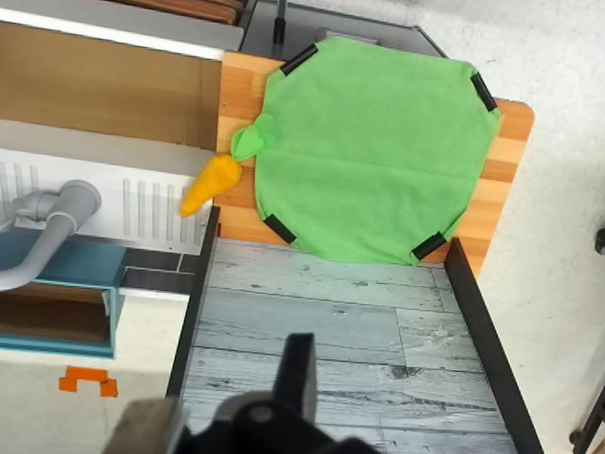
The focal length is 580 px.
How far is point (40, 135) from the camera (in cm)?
78.4
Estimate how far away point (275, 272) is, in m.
0.785
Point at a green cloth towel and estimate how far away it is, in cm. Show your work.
Location: (368, 136)
Edges: (240, 130), (478, 177)
Apparent size = sqrt((478 - 240)**2 + (177 - 130)**2) = 243 px
Actual size ~ 31.4 cm
Distance from the camera = focal length * actual size / apparent size = 580 * 31.4 / 243 = 74.9 cm
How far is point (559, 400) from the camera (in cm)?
182.8
